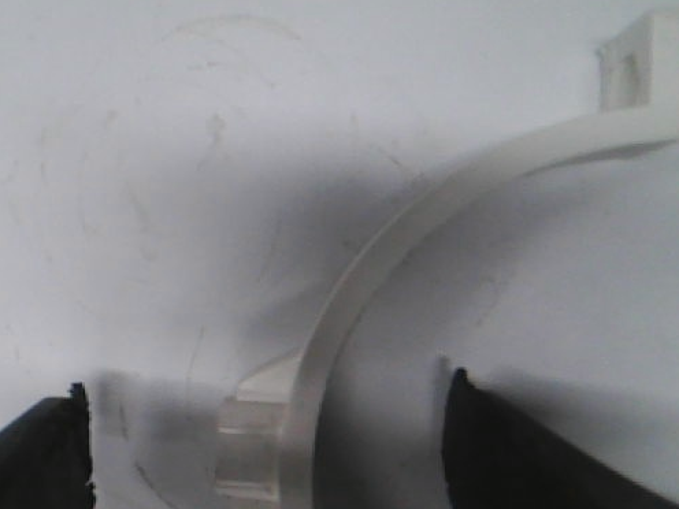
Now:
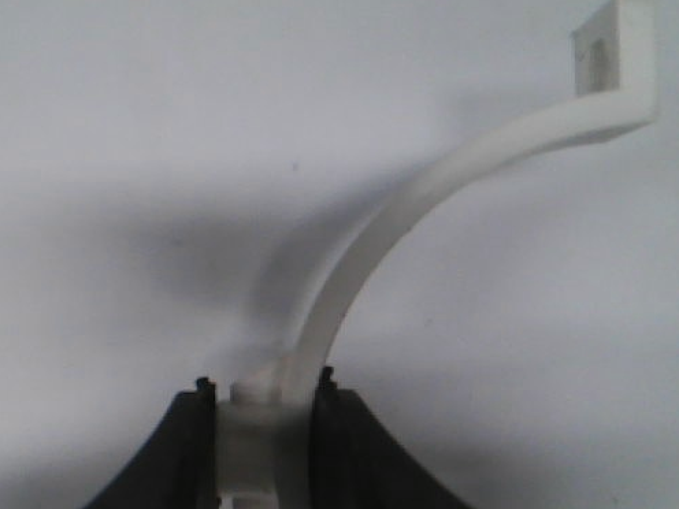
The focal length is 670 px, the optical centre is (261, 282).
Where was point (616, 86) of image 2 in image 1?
moved
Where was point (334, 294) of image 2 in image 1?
moved
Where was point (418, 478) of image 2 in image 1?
on the gripper
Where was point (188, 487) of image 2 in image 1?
on the gripper
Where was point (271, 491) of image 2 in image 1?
moved
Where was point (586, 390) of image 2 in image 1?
out of view
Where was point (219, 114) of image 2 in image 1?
out of view
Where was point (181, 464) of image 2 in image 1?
on the gripper
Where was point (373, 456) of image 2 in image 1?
on the gripper
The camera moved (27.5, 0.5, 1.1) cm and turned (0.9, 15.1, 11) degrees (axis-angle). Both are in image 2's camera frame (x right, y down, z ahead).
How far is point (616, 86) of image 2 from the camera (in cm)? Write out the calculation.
Same point in image 1: it moved, so can't triangulate
Depth by eye ≈ 11.4 cm
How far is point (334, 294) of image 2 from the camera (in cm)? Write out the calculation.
Same point in image 1: it moved, so can't triangulate
Depth by eye ≈ 12.4 cm
